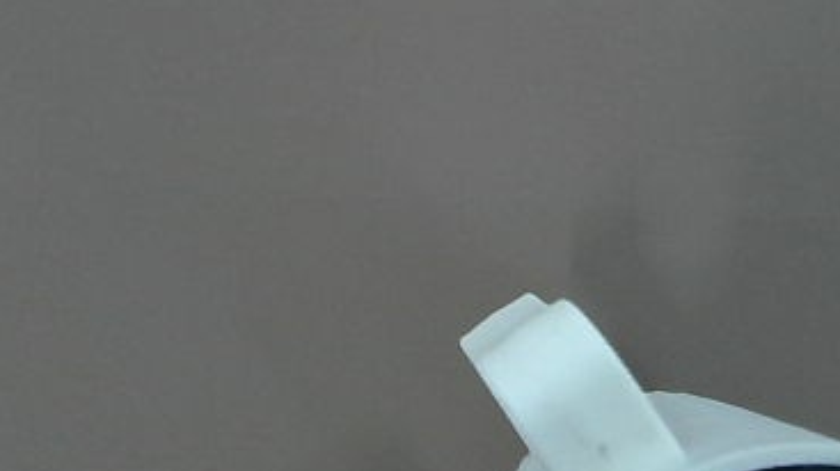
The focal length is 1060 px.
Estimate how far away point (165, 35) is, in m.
0.265
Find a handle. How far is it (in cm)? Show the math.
Position in the image: (559, 380)
Endpoints: (522, 437), (621, 363)
Apparent span = √((621 − 522)² + (437 − 363)²) = 124 px
True span ≈ 2.1 cm
Depth = focal length × true span / apparent span = 1060 × 2.1 / 124 = 18.0 cm
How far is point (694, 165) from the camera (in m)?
0.277
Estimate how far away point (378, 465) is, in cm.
25.8
